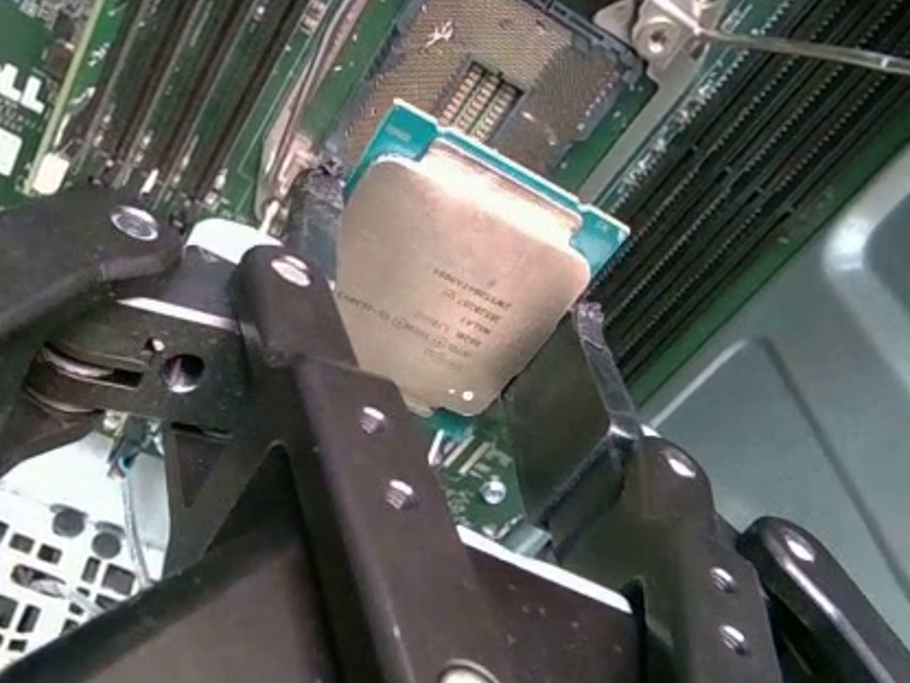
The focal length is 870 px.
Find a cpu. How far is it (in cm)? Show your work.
Position in the image: (464, 263)
Endpoints: (342, 214), (549, 333)
Size in pixels = sqrt((549 - 342)**2 + (333 - 214)**2) = 239 px
Real size ~ 4.2 cm
Distance from the camera = focal length * real size / size in pixels = 870 * 4.2 / 239 = 15.3 cm
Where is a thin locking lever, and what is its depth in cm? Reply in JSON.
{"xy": [858, 55], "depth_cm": 14.3}
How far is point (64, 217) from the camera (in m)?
0.098
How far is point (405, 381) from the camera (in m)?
0.158
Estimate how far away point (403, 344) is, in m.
0.153
